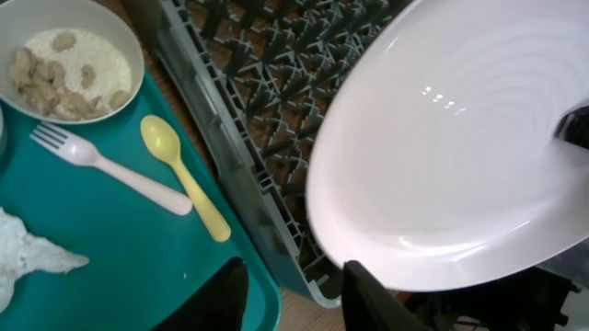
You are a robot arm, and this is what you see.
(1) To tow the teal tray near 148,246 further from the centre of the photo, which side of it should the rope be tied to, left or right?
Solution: left
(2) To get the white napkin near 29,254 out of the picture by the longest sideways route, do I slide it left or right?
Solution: right
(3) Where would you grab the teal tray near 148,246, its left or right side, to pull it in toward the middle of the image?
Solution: right
